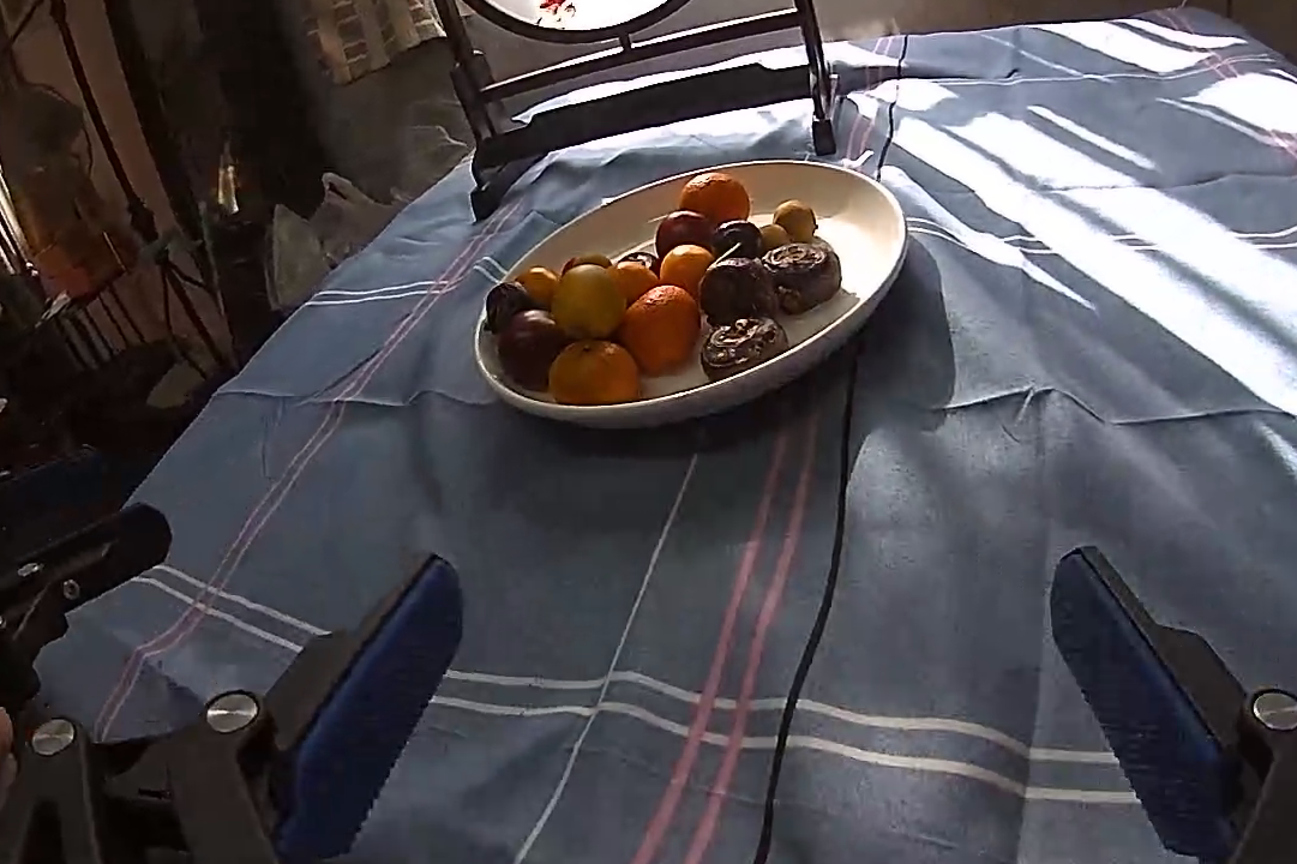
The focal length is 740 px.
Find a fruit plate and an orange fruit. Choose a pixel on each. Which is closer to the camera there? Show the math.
Fruit plate: pixel (858, 217), depth ≈ 44.8 cm
Orange fruit: pixel (665, 325), depth ≈ 37.2 cm
Compare the depths: 37.2 < 44.8
Answer: orange fruit
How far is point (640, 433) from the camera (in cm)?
35.9
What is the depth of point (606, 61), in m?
0.652
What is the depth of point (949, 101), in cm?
63.1
